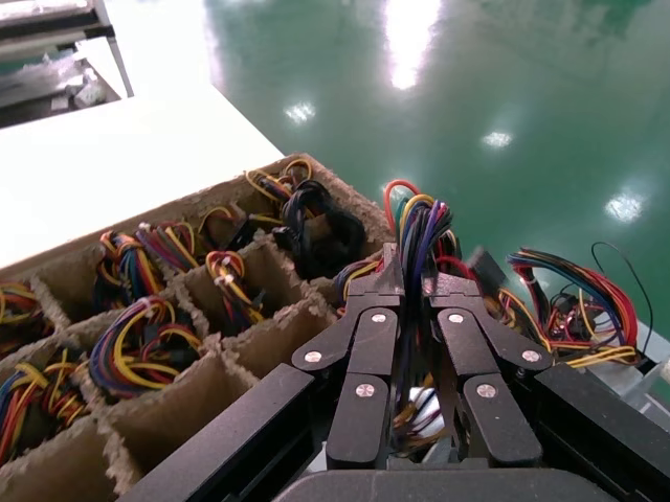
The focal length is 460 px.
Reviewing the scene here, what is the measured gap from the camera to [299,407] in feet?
0.307

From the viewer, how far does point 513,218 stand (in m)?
1.777

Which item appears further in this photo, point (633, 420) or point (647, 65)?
point (647, 65)

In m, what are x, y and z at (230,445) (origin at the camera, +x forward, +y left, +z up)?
(0.080, 0.018, -0.034)

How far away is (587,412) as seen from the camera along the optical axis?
0.080m

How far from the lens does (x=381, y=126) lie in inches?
87.19

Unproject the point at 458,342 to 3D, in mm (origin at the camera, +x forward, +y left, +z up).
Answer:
(105, -29, -22)

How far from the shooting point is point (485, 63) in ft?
8.850

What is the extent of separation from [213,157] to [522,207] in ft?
4.371

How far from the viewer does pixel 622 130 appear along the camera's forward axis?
2.197m

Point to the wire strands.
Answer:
(417, 236)

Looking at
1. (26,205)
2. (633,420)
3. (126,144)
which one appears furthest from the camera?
(126,144)

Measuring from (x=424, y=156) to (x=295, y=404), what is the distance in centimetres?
205.6

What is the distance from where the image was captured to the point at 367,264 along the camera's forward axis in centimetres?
40.6

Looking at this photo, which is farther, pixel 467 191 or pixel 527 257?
pixel 467 191

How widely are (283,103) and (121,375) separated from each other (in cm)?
218.2

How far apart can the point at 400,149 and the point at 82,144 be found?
1.399m

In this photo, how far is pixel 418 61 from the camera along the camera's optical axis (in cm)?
269.6
